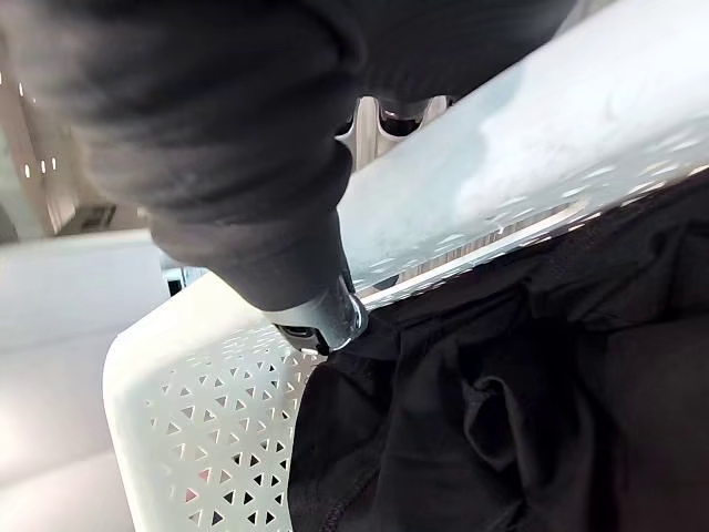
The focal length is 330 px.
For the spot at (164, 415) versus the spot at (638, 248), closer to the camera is the spot at (638, 248).
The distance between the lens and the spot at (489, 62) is 6.8cm.
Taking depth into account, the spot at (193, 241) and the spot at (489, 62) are 6.8cm apart.
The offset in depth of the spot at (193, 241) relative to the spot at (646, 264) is -7.3cm.
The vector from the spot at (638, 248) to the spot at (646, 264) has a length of 0.7cm.
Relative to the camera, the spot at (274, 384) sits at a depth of 20.4cm.
